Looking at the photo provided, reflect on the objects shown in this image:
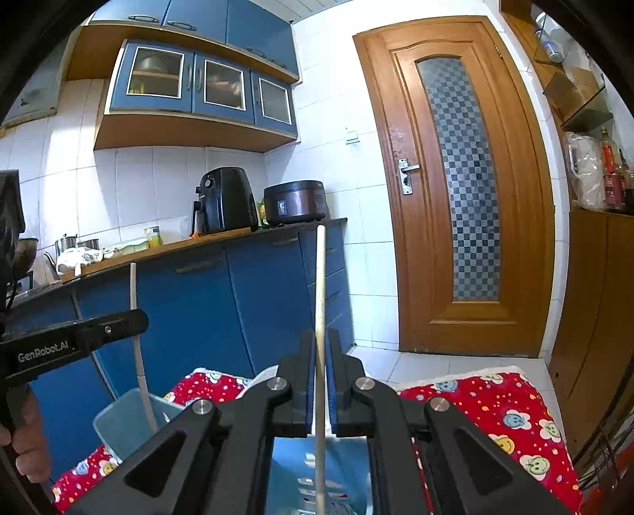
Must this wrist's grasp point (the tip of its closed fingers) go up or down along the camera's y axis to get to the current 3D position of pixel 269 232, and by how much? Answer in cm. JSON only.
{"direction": "up", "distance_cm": 18.5}

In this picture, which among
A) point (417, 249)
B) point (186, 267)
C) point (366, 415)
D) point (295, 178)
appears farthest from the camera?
point (295, 178)

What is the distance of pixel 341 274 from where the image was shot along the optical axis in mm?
1327

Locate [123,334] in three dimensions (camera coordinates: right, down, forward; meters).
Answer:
(-0.135, 0.041, 0.125)

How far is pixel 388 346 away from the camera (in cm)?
138.1

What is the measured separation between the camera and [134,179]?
798mm

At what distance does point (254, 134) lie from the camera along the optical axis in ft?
3.644

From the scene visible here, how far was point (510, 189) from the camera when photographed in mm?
811

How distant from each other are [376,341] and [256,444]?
1460 mm

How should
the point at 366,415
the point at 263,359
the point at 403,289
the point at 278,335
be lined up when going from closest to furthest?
the point at 366,415
the point at 263,359
the point at 278,335
the point at 403,289

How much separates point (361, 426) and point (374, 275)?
1.288 m

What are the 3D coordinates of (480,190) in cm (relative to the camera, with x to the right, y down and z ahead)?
(75.6, -39.3, 89.8)

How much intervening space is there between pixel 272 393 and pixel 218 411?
19mm

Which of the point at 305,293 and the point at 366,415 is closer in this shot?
the point at 366,415

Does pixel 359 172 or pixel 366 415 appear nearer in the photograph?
pixel 366 415

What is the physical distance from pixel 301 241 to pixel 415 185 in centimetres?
61.0

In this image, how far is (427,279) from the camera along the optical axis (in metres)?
1.135

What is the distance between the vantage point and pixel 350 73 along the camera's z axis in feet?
3.359

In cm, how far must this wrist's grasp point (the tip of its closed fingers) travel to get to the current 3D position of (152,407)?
15.6

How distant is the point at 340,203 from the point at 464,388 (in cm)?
119.3

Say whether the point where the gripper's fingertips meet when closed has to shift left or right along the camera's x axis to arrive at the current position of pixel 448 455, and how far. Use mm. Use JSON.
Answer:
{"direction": "right", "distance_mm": 33}

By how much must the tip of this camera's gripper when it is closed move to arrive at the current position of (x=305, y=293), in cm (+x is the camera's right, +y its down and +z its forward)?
(-5.6, 4.4, 92.0)

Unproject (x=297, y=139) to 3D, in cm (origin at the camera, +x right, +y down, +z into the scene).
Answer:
(-12.6, -82.9, 131.6)

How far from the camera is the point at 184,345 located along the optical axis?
22.65 inches

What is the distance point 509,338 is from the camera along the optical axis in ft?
3.109

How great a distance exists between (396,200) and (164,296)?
41.88 inches

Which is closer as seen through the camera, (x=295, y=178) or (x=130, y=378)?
(x=130, y=378)
